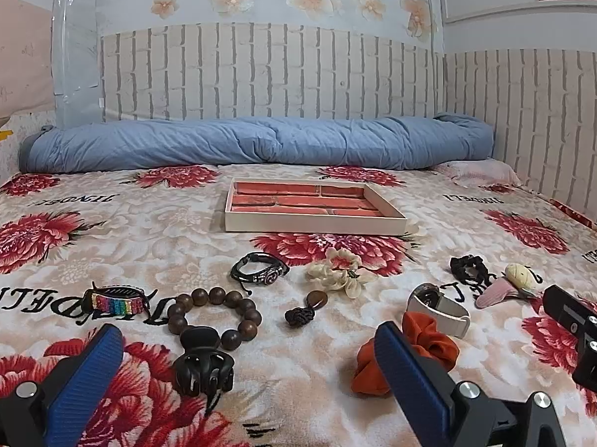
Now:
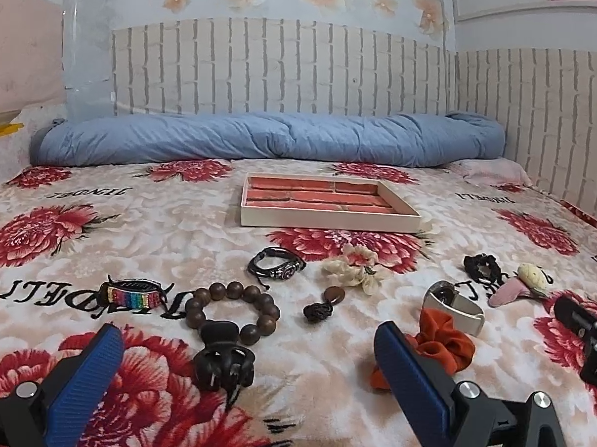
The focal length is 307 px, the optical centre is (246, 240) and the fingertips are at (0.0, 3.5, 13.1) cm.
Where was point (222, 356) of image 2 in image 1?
[201, 362]
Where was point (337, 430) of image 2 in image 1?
[316, 434]
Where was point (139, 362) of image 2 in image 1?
[121, 368]
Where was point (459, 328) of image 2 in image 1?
[443, 331]
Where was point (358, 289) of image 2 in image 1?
[341, 293]
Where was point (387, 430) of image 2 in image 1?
[369, 434]
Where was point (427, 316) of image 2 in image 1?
[409, 319]
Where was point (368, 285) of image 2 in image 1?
[352, 288]
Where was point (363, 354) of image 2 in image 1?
[345, 358]
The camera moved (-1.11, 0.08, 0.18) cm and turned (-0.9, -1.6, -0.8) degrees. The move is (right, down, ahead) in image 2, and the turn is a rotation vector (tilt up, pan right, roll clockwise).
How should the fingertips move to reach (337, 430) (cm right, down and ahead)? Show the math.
In image 1: (316, 434)
Lens distortion: too large to triangulate
Depth ≈ 18.0 cm
Right of the camera ≈ 6.4 cm
Down from the camera ≈ 13.5 cm
Offset = (right, down, depth) - fingertips = (6.4, 13.5, 18.0) - (0.0, 3.5, 13.1) = (6.4, 10.0, 4.9) cm
Is that point where the fingertips would close? no
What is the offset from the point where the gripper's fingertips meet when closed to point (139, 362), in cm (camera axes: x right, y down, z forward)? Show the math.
In image 1: (121, 368)
Lens distortion: too large to triangulate
Depth ≈ 23.6 cm
Right of the camera ≈ -9.2 cm
Down from the camera ≈ 10.5 cm
Offset = (right, down, depth) - fingertips = (-9.2, 10.5, 23.6) - (0.0, 3.5, 13.1) = (-9.2, 7.0, 10.5) cm
Is that point where the fingertips would close? no
